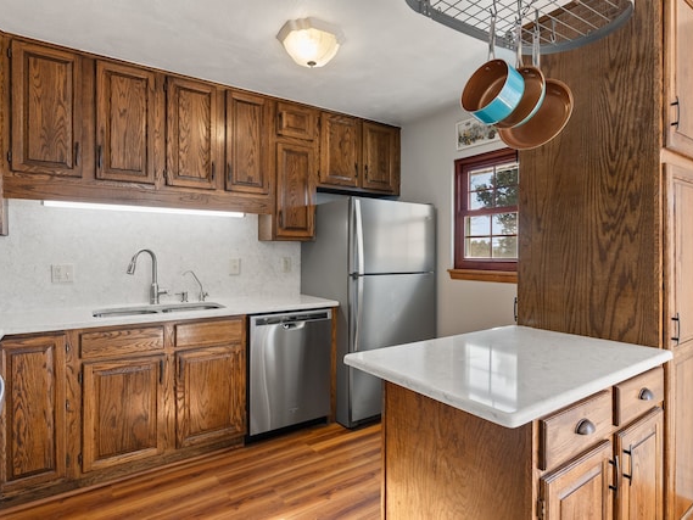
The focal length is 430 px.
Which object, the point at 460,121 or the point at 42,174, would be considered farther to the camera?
the point at 460,121

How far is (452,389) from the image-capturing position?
108 centimetres

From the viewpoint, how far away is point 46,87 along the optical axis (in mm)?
2303

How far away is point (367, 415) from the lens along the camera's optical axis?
3.05 m

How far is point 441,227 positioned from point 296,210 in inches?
44.7

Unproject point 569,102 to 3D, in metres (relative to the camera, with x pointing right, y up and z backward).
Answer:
(0.69, 0.49, -1.32)

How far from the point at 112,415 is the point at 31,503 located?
50 centimetres

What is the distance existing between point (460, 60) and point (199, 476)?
2.75 metres

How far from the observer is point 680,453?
1640 mm

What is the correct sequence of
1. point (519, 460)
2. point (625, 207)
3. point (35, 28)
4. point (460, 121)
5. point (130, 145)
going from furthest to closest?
point (460, 121) → point (130, 145) → point (35, 28) → point (625, 207) → point (519, 460)

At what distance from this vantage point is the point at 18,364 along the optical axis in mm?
2048

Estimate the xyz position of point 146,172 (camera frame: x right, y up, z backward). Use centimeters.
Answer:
(-119, 52, -258)

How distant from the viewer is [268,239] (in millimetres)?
3170

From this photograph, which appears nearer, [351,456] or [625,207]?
[625,207]

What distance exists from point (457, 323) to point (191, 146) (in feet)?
7.31

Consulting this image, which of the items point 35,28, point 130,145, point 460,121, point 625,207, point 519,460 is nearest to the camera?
point 519,460

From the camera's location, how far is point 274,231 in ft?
10.1

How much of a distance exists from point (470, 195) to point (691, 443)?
2009mm

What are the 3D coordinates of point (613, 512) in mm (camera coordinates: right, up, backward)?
(805, -760, -1272)

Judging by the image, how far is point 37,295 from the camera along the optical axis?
2.52 metres

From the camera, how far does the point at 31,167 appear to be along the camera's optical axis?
2267 mm

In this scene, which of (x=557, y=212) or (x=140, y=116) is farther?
(x=140, y=116)

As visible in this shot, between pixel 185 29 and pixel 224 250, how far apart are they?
148cm
